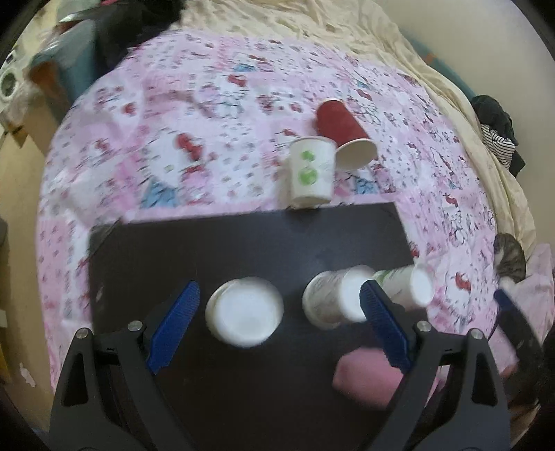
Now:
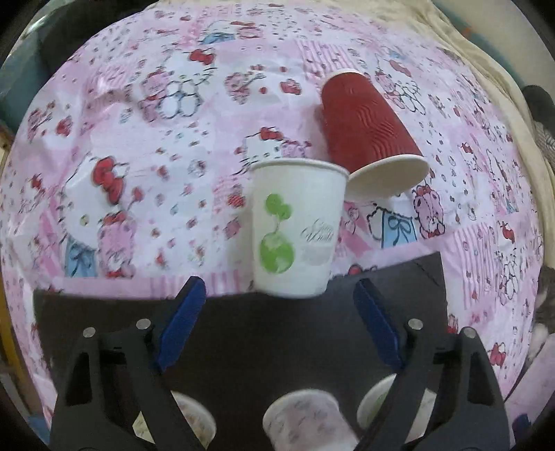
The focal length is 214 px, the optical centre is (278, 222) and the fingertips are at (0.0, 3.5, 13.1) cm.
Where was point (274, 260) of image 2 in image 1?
[308, 178]
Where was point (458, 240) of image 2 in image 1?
[405, 196]
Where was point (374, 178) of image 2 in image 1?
[348, 153]
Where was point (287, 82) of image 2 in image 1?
[294, 104]
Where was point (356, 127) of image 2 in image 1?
[338, 129]
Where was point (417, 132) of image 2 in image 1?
[373, 135]
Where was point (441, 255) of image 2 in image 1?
[395, 204]
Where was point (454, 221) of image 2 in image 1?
[401, 185]
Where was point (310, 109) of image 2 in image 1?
[309, 121]
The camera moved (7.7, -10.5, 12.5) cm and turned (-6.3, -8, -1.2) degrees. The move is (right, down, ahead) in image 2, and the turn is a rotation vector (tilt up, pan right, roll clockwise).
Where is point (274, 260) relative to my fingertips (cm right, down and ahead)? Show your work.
Same point in image 1: (308, 178)
Lens distortion: small
Corrected for the turn = (308, 178) rotated by (6.3, 8, 1.2) degrees = (342, 152)
Shift in y = 152 - 260 = -108 px
Pixels from centre = 152 - 222 = -70 px
Depth = (focal length · move down - pixels from centre · move ahead) / shift = (214 · (-10.5) - (-70) · 12.5) / (-108) = (-2247 - (-875)) / (-108) = -1372 / (-108) = 12.7 cm
Right of the camera = (x - centre x) · depth / focal length = (274 - 278) · 12.7 / 214 = -0.2 cm
Down from the camera = (y - centre y) · depth / focal length = (260 - 222) · 12.7 / 214 = 2.3 cm
From the fingertips = (right, down, depth) - fingertips = (-0.2, 2.3, 12.7) - (0.0, 3.5, 13.1) = (-0.2, -1.2, -0.4) cm
Between the fingers? maybe
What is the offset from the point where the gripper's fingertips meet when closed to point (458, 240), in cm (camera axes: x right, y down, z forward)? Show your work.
Same point in image 1: (405, 196)
Lens distortion: too large to triangulate
Estimated depth ≈ 19.3 cm
Right of the camera ≈ 22.0 cm
Down from the camera ≈ 2.3 cm
From the fingertips = (right, down, depth) - fingertips = (22.0, 2.3, 19.3) - (0.0, 3.5, 13.1) = (22.0, -1.2, 6.2) cm
Between the fingers? no
